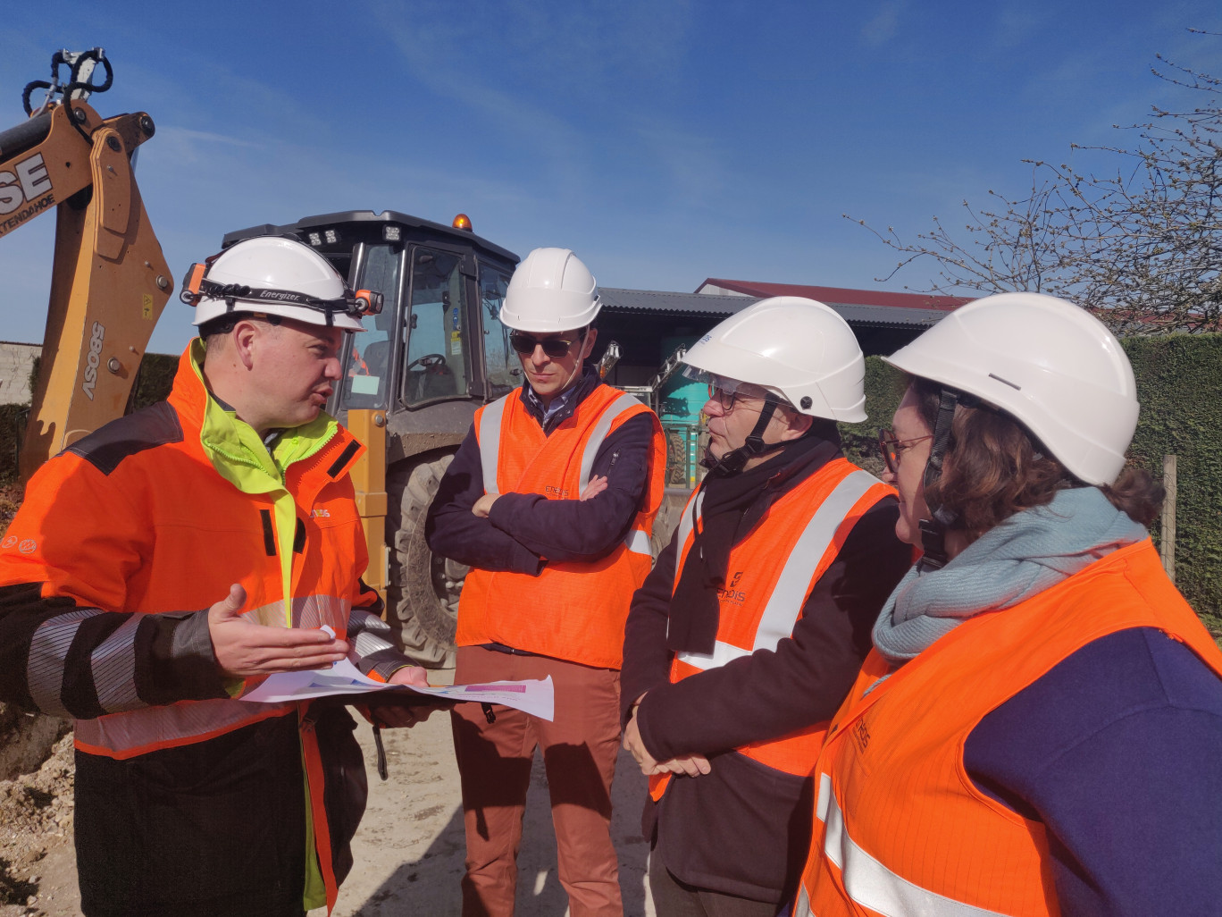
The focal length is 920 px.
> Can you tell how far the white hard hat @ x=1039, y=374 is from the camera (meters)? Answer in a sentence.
It's 0.99 m away.
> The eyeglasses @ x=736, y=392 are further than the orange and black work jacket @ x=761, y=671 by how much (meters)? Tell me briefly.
Roughly 0.22 m farther from the camera.
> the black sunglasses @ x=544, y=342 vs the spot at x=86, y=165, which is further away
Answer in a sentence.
The spot at x=86, y=165 lies farther out.
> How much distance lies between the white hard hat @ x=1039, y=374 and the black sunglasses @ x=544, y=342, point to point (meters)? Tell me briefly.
Close to 1.16 m.
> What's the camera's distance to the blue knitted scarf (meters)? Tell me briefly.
Maybe 0.92 m.
